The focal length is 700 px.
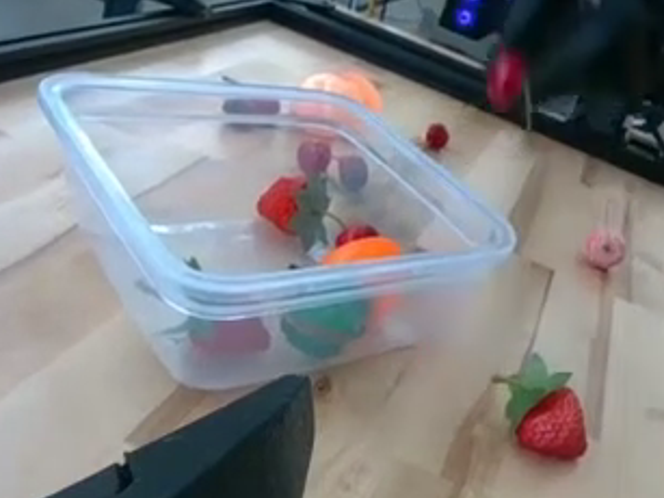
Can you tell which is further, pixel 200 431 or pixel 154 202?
pixel 154 202

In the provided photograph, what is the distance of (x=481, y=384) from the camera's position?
0.371m

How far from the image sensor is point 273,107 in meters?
0.454

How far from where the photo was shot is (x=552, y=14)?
362 mm

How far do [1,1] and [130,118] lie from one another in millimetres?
3135

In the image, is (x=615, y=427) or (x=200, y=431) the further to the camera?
(x=615, y=427)

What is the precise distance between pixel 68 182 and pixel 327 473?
9.91 inches

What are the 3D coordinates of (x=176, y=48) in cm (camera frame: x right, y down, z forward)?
(-14.3, -19.0, 72.1)

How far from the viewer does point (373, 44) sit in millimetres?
866

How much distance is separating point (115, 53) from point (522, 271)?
15.93 inches

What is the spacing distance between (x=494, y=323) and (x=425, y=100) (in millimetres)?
417

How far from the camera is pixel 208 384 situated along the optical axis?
321 millimetres

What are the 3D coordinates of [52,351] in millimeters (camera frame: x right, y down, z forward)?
(-118, 45, 330)

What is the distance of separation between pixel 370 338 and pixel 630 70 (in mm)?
194

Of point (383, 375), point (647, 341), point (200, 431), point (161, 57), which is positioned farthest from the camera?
point (161, 57)

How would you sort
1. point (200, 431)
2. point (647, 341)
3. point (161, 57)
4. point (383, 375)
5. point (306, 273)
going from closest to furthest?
point (200, 431) < point (306, 273) < point (383, 375) < point (647, 341) < point (161, 57)

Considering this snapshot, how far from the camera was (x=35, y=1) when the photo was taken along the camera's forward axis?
3273mm

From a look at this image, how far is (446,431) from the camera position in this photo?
1.095 ft

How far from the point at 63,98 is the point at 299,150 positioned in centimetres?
15.1

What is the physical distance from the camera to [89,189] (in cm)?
31.7

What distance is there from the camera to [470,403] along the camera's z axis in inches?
13.99

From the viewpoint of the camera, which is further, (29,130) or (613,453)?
(29,130)

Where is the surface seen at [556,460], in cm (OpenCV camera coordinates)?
(11.2, 10.6, 33.2)
